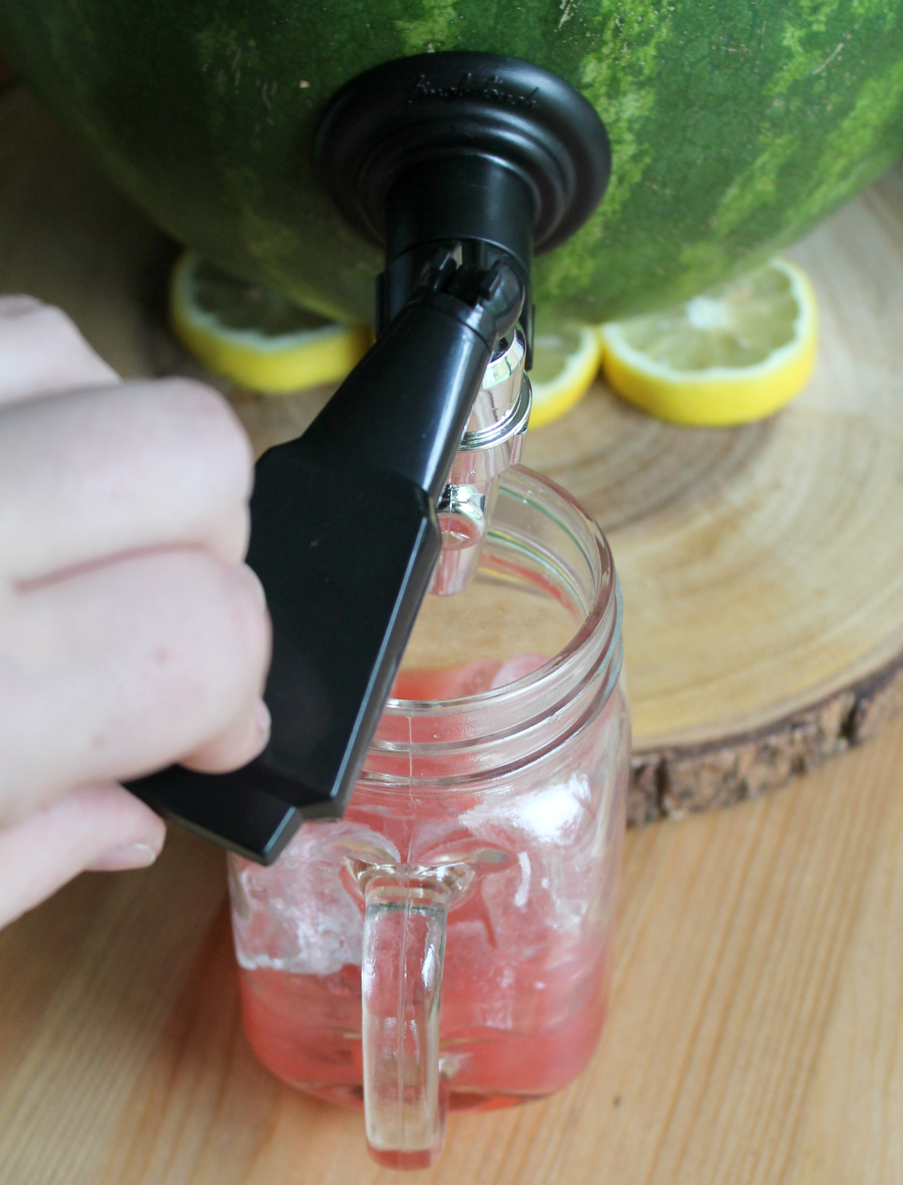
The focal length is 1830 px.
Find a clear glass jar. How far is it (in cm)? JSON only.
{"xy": [462, 855], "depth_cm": 35.4}
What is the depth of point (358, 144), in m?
0.39
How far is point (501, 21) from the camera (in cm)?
36.6
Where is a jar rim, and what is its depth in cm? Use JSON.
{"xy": [551, 672], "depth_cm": 34.0}
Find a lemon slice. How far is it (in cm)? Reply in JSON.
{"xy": [718, 349], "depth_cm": 51.0}
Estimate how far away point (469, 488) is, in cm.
35.3
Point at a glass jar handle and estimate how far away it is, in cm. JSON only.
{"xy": [404, 1018], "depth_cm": 33.5}
